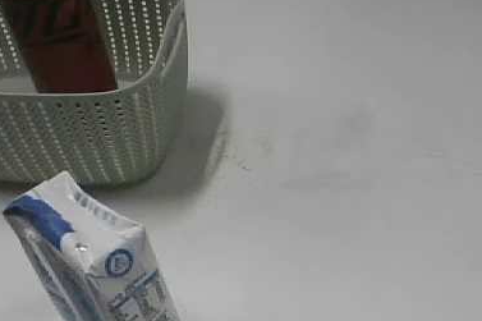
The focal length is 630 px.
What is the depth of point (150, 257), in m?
0.299
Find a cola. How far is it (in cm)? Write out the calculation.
Pixel: (58, 35)
Edge pixels: (15, 38), (95, 12)
Apparent size = √((95 − 15)² + (38 − 12)²) = 84 px
Actual size ≈ 5.2 cm
Depth = focal length × actual size / apparent size = 630 × 5.2 / 84 = 39.0 cm
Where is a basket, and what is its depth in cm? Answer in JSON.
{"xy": [65, 137], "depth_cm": 38.7}
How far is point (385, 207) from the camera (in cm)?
43.1
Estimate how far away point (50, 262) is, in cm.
30.1
